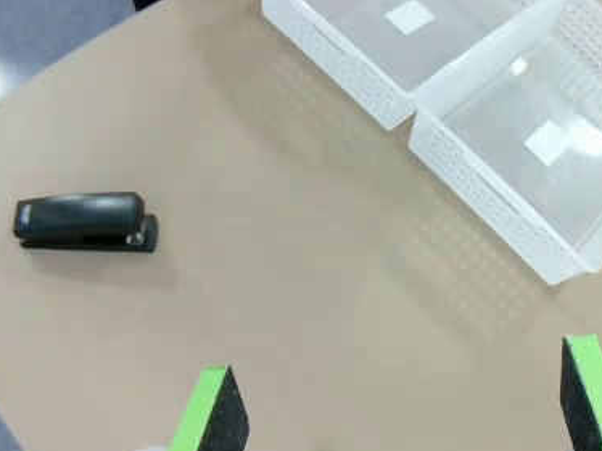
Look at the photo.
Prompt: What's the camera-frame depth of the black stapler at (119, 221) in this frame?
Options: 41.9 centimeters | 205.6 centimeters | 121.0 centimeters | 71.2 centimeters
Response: 41.9 centimeters

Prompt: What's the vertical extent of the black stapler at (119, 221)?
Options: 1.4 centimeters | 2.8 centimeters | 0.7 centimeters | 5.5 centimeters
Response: 5.5 centimeters

